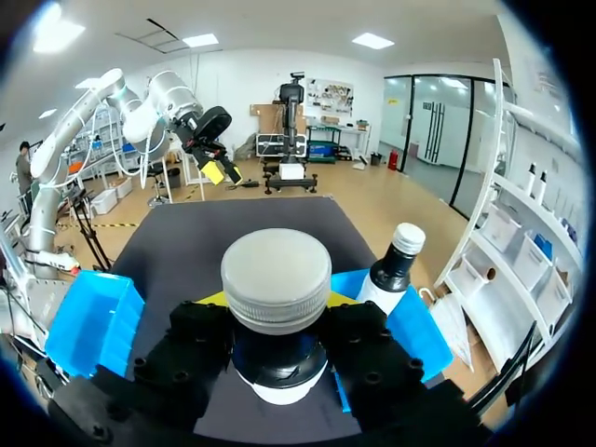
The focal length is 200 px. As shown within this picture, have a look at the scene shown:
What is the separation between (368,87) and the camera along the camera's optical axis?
3.602m

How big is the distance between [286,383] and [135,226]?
2293mm

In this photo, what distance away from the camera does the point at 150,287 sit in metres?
0.327

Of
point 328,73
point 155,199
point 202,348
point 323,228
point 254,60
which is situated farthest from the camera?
point 328,73

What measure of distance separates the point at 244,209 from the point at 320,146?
356.9cm

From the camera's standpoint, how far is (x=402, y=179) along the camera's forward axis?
10.870 feet

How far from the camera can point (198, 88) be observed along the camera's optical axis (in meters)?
3.166

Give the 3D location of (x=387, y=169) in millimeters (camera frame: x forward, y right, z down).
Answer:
(3714, 2138, -1021)

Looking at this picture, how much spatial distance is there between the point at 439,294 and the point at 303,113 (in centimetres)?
396.4

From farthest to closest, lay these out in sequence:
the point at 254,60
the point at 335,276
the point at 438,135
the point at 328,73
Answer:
1. the point at 328,73
2. the point at 254,60
3. the point at 438,135
4. the point at 335,276

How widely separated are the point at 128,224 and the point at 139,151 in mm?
1928

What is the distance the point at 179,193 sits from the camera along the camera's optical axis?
245.9 cm

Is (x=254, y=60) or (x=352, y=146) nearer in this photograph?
(x=254, y=60)

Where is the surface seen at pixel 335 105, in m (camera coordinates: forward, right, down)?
(3.810, 1.088, -2.519)

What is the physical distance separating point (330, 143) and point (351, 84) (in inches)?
64.19

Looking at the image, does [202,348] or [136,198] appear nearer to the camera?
[202,348]

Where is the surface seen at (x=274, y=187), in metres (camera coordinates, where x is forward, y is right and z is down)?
(2.473, -0.162, -0.384)

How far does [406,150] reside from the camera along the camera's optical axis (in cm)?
343.4

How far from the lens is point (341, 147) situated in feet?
13.432

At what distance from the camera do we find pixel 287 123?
2256mm

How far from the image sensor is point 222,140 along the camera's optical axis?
3824mm

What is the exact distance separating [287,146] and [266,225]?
6.812 feet
